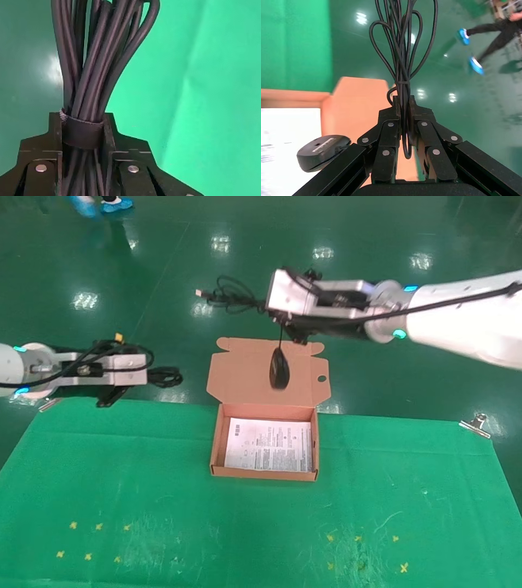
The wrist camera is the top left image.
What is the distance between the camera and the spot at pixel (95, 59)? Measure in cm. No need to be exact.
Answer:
Around 15 cm.
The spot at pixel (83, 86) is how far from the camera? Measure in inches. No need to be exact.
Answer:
Around 6 in.
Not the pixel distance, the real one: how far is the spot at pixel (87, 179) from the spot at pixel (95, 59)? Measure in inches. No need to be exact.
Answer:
Around 2 in.
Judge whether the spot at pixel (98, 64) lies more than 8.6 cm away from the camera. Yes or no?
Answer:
Yes.
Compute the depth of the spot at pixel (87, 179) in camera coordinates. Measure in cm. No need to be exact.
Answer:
Around 16 cm.
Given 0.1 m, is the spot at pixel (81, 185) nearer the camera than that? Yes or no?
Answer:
No.
